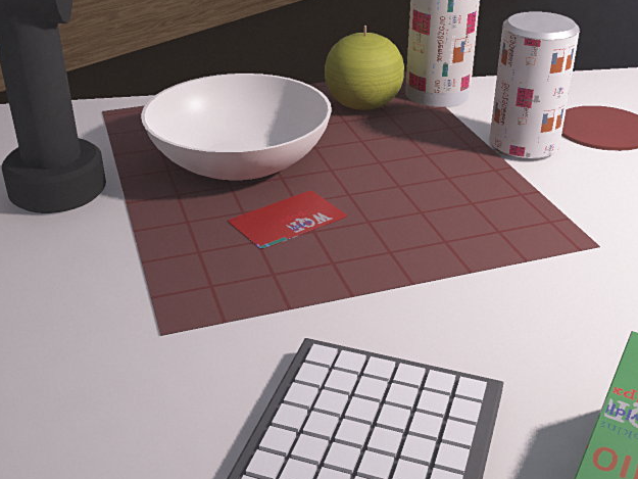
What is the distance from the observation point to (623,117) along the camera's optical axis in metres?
0.851

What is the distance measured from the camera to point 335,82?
84.3 cm

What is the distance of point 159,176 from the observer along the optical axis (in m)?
0.757

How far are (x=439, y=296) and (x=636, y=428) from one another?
21.0cm

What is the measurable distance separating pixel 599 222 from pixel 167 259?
13.93 inches

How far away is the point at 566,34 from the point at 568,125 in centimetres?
14.0

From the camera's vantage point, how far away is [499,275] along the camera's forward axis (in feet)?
2.059

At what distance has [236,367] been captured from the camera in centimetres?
54.2

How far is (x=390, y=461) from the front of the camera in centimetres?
45.3

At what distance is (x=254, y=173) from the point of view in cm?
71.4

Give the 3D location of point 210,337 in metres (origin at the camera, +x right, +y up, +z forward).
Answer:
(-0.074, -0.067, 0.567)

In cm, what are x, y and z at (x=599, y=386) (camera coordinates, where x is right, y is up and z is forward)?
(17.7, -9.3, 52.6)

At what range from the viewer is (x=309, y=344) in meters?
0.539

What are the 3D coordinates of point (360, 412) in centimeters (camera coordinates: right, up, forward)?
(2.4, -10.0, 48.4)

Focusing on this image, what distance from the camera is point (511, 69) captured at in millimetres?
742

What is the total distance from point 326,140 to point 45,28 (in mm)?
288
